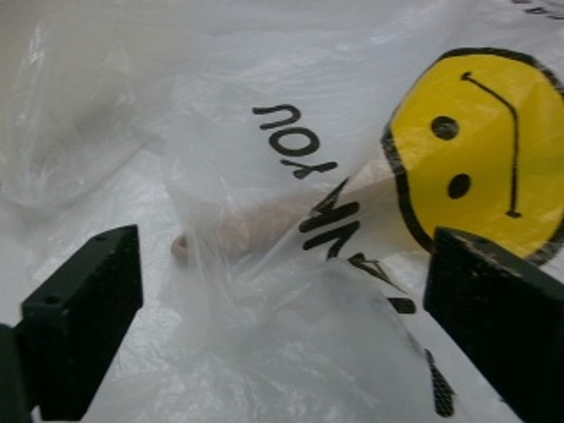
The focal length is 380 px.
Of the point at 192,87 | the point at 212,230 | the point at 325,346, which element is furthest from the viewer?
the point at 192,87

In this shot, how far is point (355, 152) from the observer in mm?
227

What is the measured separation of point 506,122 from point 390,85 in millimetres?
103

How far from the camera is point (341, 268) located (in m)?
0.173

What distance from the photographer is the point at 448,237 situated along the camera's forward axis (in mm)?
93

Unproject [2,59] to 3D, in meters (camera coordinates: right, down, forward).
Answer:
(-0.136, -0.075, 0.174)

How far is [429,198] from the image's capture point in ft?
0.572

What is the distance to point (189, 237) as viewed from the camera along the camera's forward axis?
7.52 inches

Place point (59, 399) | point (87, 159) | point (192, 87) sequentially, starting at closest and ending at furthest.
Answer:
point (59, 399) → point (87, 159) → point (192, 87)

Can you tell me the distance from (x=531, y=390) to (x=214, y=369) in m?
0.113

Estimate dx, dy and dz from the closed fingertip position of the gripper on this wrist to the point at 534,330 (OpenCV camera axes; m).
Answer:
(0.046, 0.014, -0.042)

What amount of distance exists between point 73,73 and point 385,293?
209 mm

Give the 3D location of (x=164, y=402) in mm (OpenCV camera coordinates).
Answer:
(-46, 75, 146)

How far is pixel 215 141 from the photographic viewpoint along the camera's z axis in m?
0.234

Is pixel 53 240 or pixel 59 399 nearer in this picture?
pixel 59 399

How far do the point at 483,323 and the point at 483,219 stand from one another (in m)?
0.110

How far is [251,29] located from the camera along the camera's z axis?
311 millimetres

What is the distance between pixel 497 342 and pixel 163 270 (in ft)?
0.470

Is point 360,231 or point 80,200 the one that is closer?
point 360,231

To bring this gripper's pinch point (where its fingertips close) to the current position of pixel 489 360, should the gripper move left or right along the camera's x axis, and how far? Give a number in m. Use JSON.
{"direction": "right", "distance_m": 0.044}

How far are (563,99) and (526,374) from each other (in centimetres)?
15.7

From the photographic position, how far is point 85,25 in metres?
0.207

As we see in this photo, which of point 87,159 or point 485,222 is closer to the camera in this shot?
point 485,222

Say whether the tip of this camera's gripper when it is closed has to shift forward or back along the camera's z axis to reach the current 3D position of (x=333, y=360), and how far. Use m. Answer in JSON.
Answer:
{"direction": "forward", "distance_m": 0.039}

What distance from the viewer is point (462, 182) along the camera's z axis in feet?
0.576

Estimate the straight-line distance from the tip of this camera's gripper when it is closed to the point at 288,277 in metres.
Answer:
0.066

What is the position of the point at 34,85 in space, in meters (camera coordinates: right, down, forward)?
(-0.135, -0.069, 0.196)
